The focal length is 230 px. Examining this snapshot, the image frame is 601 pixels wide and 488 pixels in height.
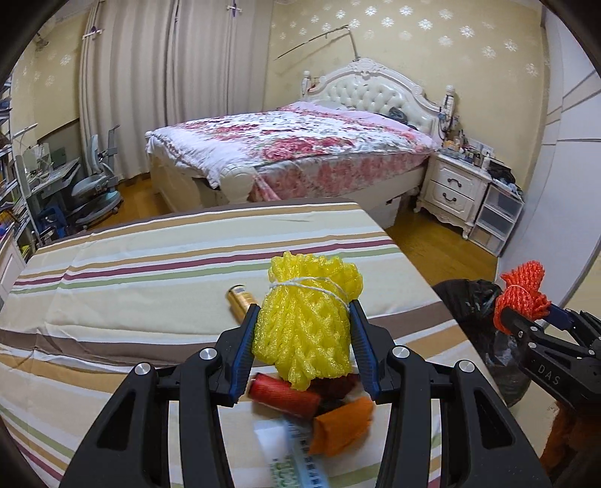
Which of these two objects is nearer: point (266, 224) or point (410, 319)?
point (410, 319)

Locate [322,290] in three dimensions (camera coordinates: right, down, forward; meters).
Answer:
(0.009, 0.018, 0.107)

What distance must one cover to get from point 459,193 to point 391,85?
1257 millimetres

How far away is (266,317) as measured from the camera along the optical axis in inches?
4.00

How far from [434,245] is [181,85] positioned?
3026 mm

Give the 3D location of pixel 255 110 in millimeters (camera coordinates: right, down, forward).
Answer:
(-670, -2003, 2756)

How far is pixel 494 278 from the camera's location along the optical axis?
1.194 meters

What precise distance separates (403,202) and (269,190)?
1332mm

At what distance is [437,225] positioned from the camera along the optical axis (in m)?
1.671

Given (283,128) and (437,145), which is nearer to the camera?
(283,128)

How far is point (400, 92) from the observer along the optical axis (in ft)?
5.506

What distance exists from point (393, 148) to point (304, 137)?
1.852 feet

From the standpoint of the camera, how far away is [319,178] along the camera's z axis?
819 mm

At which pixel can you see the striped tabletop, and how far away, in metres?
(150, 270), 0.256 metres

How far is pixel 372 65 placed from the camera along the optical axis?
67.23 inches

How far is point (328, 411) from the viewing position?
5.26 inches

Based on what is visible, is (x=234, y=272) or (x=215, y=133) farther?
(x=215, y=133)

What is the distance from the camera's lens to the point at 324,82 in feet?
7.246
